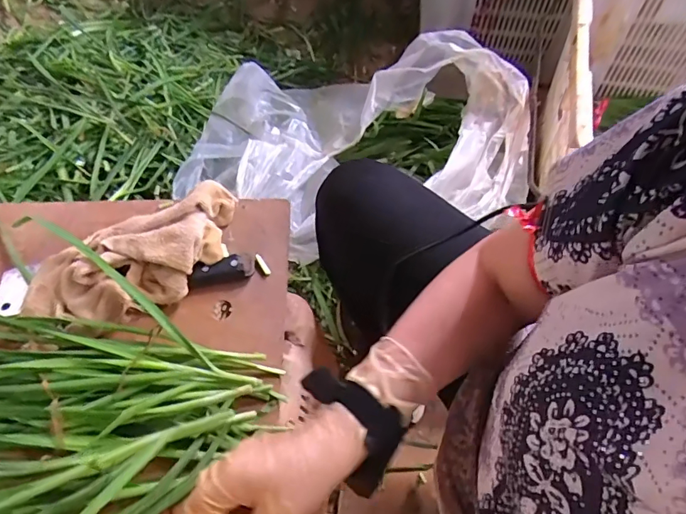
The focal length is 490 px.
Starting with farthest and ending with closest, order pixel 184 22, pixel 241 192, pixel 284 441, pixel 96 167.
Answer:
pixel 184 22
pixel 96 167
pixel 241 192
pixel 284 441

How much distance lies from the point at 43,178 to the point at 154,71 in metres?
0.34

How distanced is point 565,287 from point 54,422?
44.1 cm

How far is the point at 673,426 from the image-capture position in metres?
0.20

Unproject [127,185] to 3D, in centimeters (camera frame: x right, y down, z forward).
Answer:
(-38.1, -12.7, 87.0)

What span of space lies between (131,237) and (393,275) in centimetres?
28.3

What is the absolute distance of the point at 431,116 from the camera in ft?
3.20

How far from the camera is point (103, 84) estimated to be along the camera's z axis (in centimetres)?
101.8

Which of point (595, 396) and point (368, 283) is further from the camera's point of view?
point (368, 283)

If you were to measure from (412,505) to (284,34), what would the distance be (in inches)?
50.06

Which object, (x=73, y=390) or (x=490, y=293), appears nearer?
(x=490, y=293)

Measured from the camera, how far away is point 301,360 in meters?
0.53

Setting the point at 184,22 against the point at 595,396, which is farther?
the point at 184,22

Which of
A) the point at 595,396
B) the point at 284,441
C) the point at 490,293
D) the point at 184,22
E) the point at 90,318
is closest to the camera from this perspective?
the point at 595,396

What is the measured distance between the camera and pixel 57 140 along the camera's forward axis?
3.058ft

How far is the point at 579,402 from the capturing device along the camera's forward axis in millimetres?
239

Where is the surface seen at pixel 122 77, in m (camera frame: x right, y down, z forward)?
(-0.459, -0.376, 1.029)

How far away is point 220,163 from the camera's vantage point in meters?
0.95

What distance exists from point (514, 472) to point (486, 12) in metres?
1.08

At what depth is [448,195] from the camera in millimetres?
754

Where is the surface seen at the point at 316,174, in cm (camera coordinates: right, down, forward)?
(-4.7, -14.6, 86.2)

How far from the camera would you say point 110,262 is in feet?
1.70

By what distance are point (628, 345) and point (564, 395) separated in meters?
0.04
